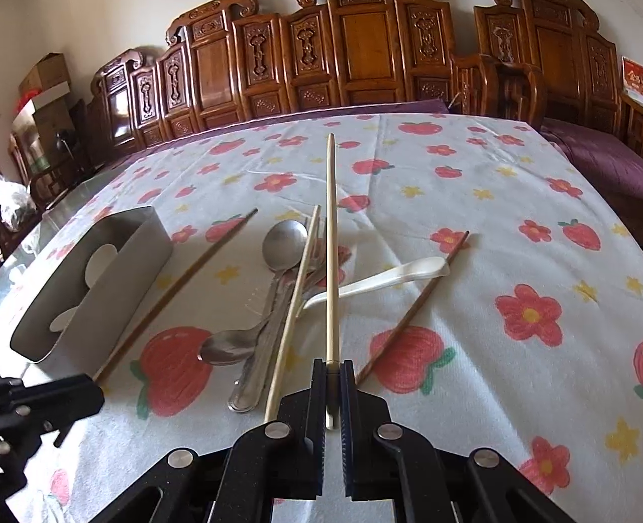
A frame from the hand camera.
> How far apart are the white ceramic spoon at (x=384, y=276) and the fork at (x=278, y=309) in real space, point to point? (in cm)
approx. 9.4 cm
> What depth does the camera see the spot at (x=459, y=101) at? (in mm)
approx. 899 mm
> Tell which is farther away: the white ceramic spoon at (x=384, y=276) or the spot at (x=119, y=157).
the spot at (x=119, y=157)
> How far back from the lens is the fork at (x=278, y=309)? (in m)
approx. 0.226 m
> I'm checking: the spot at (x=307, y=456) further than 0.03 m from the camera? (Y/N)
Y
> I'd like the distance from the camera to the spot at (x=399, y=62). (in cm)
approx. 101.7 cm
